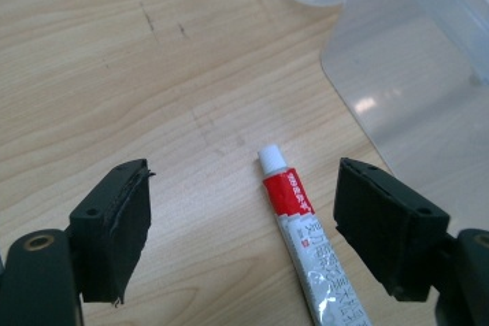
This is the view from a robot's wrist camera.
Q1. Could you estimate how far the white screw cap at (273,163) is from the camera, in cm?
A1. About 18.5 cm from the camera.

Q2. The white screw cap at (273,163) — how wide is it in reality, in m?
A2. The white screw cap at (273,163): about 0.015 m.

